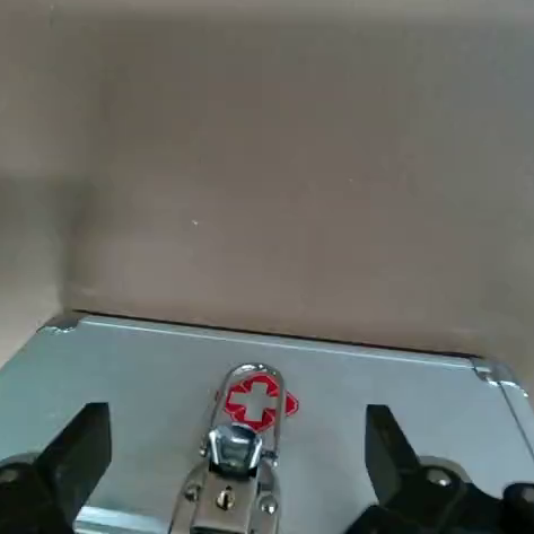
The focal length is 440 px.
Q1. What about the latch at [238, 448], within 30 millimetres of the jaw tips? Answer yes or no.
A1. yes

